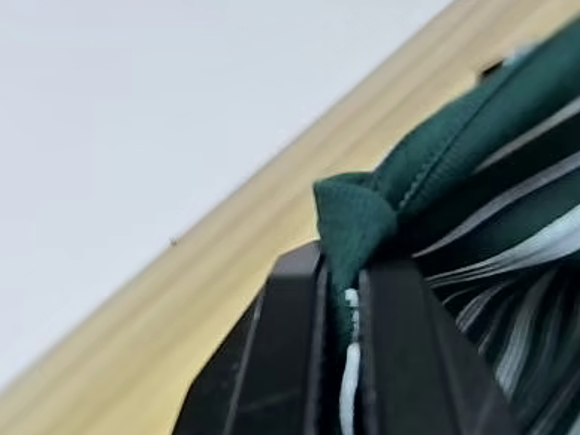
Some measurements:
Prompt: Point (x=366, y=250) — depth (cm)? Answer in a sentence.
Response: Point (x=366, y=250) sits about 7.6cm away.

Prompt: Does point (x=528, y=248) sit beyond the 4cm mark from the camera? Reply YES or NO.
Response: YES.

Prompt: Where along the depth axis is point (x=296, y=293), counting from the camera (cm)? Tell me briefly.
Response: Somewhere near 7.1cm.

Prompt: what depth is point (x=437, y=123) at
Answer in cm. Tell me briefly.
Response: About 8.2cm from the camera.

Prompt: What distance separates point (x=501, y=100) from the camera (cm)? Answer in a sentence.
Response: I'd estimate 8.1cm.

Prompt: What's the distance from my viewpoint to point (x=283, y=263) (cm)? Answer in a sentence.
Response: I'd say 7.9cm.

